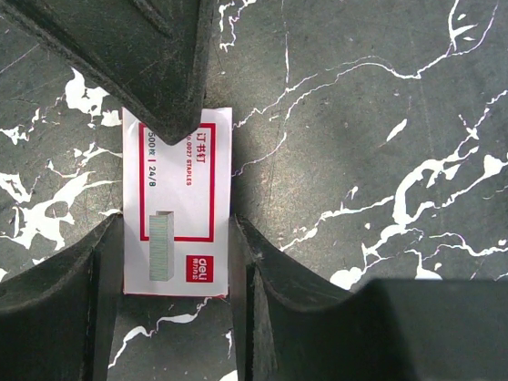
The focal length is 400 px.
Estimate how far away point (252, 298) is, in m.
0.08
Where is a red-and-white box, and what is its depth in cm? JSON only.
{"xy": [175, 174], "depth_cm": 13.9}
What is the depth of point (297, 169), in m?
0.15
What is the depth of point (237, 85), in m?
0.15
